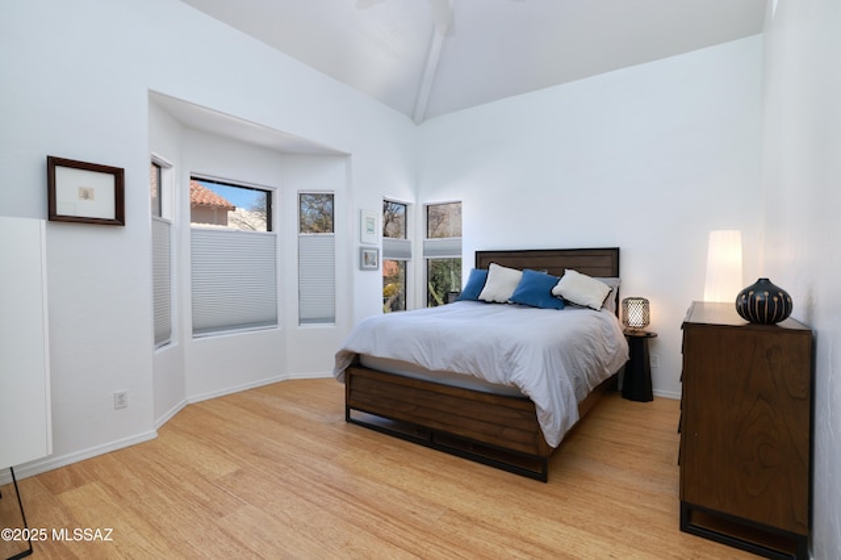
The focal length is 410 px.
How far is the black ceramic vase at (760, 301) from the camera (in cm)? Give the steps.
Endpoints: (734, 302), (793, 302)
True size ≈ 24.3 cm
Size in pixels = 793 - 734 = 59 px
Depth = focal length × true size / size in pixels = 410 × 24.3 / 59 = 168.9 cm
